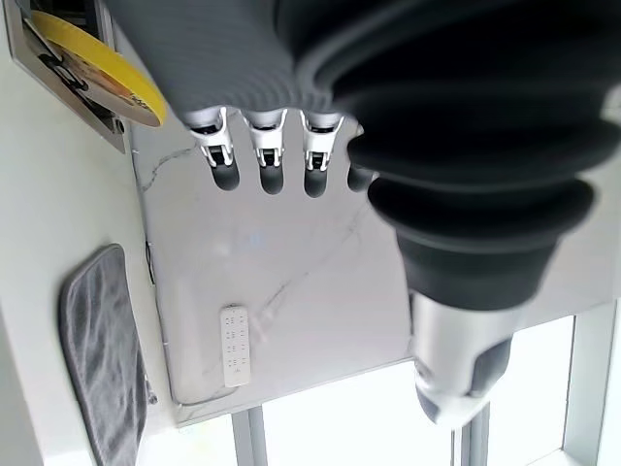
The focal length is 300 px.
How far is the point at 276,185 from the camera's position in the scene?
18.7cm

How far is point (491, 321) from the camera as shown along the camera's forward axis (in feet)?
0.20

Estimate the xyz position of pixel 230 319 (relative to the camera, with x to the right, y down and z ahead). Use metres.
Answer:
(-0.226, 0.185, 0.795)

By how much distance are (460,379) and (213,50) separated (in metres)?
0.09

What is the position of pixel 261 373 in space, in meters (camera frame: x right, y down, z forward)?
(-0.156, 0.352, 0.861)

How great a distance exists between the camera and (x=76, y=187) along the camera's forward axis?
33.6cm

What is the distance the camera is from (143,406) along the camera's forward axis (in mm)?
469

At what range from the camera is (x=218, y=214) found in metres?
0.77

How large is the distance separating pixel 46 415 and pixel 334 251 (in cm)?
72.3

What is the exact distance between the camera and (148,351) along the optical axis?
2.029 ft

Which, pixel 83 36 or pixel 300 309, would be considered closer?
pixel 83 36

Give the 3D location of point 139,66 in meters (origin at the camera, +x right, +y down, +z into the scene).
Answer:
(-0.394, -0.407, 0.675)

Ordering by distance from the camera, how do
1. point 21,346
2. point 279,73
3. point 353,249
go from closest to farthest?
point 279,73
point 21,346
point 353,249

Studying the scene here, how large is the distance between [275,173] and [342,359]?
2.864ft

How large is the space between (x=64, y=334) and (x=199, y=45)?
306 mm

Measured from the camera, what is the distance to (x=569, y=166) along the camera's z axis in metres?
0.04

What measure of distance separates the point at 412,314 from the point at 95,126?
513 millimetres

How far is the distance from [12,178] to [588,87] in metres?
0.31

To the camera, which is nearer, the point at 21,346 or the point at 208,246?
the point at 21,346

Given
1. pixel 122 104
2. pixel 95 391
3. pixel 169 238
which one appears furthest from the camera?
pixel 169 238

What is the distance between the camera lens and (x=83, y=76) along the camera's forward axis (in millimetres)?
363

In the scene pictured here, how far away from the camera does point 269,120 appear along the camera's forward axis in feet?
0.44

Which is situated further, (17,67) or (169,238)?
(169,238)
